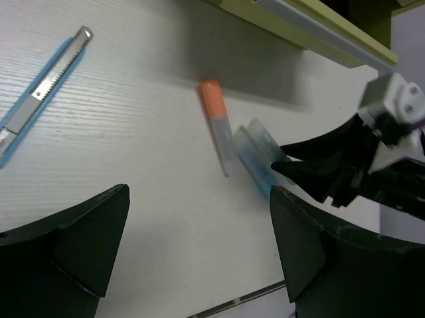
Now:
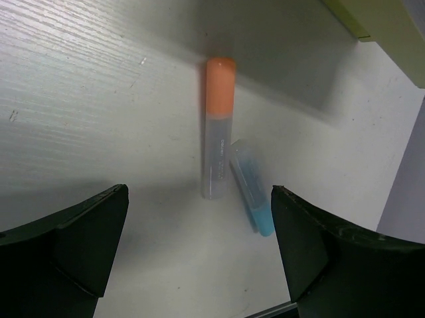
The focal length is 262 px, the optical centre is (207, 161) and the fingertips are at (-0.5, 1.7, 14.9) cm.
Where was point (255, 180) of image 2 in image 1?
[256, 159]
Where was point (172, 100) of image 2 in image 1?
[186, 112]
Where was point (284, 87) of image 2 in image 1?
[258, 91]
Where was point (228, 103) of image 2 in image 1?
[222, 108]
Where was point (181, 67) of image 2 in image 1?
[187, 91]
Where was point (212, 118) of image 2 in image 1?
[214, 119]
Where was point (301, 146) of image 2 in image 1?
[284, 131]
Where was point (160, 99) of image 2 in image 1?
[179, 113]
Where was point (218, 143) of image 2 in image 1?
[223, 134]
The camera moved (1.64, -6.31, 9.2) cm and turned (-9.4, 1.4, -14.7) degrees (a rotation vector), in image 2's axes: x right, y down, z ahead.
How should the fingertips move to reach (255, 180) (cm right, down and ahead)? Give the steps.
In image 1: (256, 159)
Lens distortion: small
With the camera's turn undone = (256, 159) rotated by (9.4, -1.4, 14.7) degrees = (254, 128)
Disparity in y = 128 - 180 = -52 px
Pixels from centre = 128 - 161 = -33 px
Depth = (focal length · move down - pixels from centre · move ahead) / disparity = (262 · (-6.31) - (-33) · 9.2) / (-52) = (-1653.22 - (-303.6)) / (-52) = -1349.62 / (-52) = 26.0 cm
Right of the camera = (x - centre x) · depth / focal length = (255 - 207) · 26.0 / 262 = 4.8 cm
Down from the camera = (y - centre y) · depth / focal length = (180 - 161) · 26.0 / 262 = 1.9 cm
From the fingertips = (right, down, depth) - fingertips = (4.8, 1.9, 26.0) - (-0.5, 1.7, 14.9) = (5.3, 0.2, 11.1) cm
Would closing now pinch that exact spot? no
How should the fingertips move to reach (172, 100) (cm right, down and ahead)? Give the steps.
In image 1: (186, 112)
Lens distortion: small
With the camera's turn undone = (186, 112) rotated by (9.4, -1.4, 14.7) degrees = (198, 61)
Disparity in y = 61 - 100 = -39 px
Pixels from centre = 61 - 161 = -100 px
Depth = (focal length · move down - pixels from centre · move ahead) / disparity = (262 · (-6.31) - (-100) · 9.2) / (-39) = (-1653.22 - (-920)) / (-39) = -733.22 / (-39) = 18.8 cm
Right of the camera = (x - centre x) · depth / focal length = (172 - 207) · 18.8 / 262 = -2.5 cm
Down from the camera = (y - centre y) · depth / focal length = (100 - 161) · 18.8 / 262 = -4.4 cm
From the fingertips = (right, down, depth) - fingertips = (-2.5, -4.4, 18.8) - (-0.5, 1.7, 14.9) = (-2.0, -6.1, 3.9) cm
Would closing now pinch that exact spot? no
